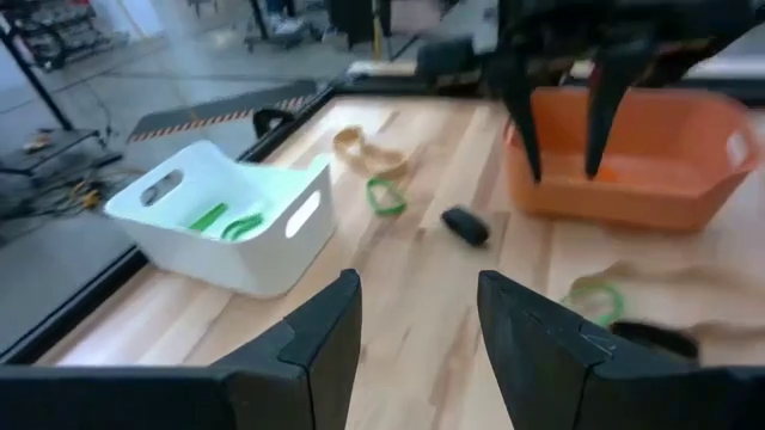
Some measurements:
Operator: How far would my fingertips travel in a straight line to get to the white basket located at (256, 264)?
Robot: The Euclidean distance from the gripper fingertips to the white basket located at (256, 264) is 24.5cm.
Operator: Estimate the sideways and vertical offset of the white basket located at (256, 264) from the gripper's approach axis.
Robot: The sideways and vertical offset from the gripper's axis to the white basket located at (256, 264) is 11.9cm left and 9.1cm down.
